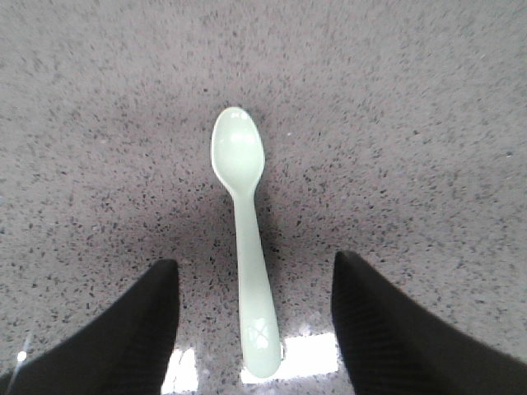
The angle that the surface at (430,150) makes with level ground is 0 deg.
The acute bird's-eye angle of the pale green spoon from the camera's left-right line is 85 deg.
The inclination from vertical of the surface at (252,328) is 77 deg.
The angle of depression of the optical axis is 81 deg.
